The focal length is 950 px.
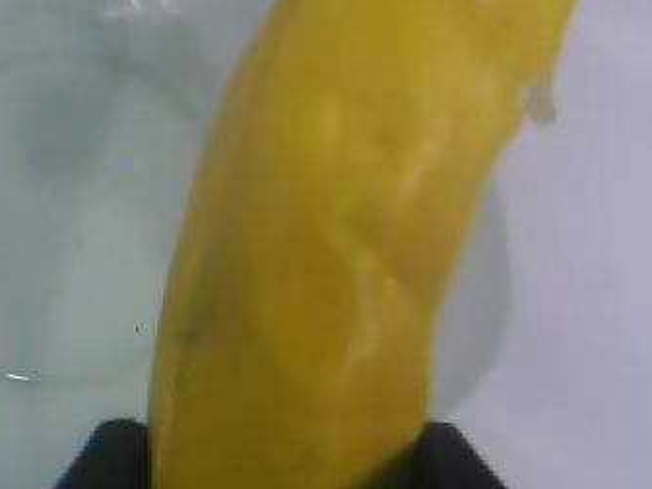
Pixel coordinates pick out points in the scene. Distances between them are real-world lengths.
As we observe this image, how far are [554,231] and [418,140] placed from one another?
166 millimetres

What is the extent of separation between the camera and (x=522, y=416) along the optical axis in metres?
0.25

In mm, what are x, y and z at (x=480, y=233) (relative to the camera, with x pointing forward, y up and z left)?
(260, 3, -41)

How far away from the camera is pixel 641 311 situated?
25.9 cm

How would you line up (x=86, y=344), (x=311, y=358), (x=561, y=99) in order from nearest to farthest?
1. (x=311, y=358)
2. (x=86, y=344)
3. (x=561, y=99)

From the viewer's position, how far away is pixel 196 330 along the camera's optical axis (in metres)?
0.10

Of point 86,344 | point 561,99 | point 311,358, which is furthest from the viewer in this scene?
point 561,99

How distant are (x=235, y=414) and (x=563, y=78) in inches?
7.85

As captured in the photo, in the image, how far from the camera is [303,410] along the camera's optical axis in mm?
99

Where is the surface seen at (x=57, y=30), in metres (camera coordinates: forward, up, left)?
(0.255, 0.058, 0.073)

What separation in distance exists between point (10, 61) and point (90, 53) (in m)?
0.02

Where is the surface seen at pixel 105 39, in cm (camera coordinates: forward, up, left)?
(25.7, 5.6, 6.0)

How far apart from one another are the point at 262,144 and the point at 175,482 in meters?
0.04

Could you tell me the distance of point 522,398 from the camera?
0.821ft

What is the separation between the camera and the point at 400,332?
0.341ft

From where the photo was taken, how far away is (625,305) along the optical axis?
0.26m

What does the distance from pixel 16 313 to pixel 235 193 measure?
0.509 ft

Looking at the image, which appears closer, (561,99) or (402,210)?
(402,210)

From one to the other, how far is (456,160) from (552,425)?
0.522 ft

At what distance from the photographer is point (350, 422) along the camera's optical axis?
0.10 meters

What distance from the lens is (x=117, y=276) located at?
0.802ft

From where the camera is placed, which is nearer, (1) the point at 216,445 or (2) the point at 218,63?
(1) the point at 216,445

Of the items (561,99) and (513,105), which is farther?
(561,99)
